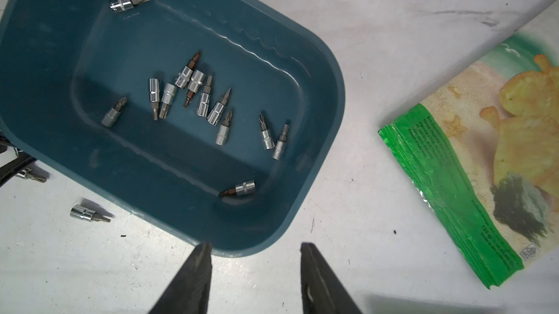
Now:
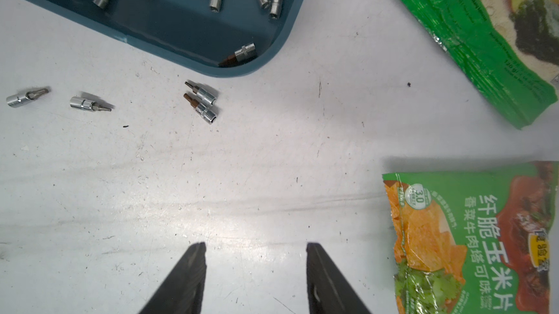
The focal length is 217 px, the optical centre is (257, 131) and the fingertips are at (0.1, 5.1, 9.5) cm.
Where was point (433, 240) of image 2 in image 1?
out of view
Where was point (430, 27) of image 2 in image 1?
[419, 187]
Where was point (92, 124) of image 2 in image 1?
[90, 229]
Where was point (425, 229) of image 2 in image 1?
out of view
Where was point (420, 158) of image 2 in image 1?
[398, 299]
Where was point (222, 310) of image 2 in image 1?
out of view
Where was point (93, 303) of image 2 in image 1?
out of view
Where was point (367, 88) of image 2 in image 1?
[356, 230]
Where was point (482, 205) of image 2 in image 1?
out of view
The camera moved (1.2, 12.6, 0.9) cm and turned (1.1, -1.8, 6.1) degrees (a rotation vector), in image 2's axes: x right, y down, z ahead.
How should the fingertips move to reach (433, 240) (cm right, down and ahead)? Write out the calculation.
Match in image 1: out of view, so can't triangulate
Depth ~ 18.7 cm
Right of the camera ~ 15.3 cm
Down from the camera ~ 8.7 cm
Offset = (right, down, depth) - fingertips = (15.3, 8.7, 18.7) - (0.1, 5.1, 9.5) = (15.2, 3.6, 9.2) cm
Would closing now pinch that exact spot? no
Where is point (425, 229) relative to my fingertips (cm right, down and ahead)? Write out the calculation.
Match in image 1: out of view, so can't triangulate
Depth ~ 18.8 cm
Right of the camera ~ 14.6 cm
Down from the camera ~ 7.9 cm
Offset = (right, down, depth) - fingertips = (14.6, 7.9, 18.8) - (0.1, 5.1, 9.5) = (14.5, 2.8, 9.3) cm
Would closing now pinch that exact spot? no
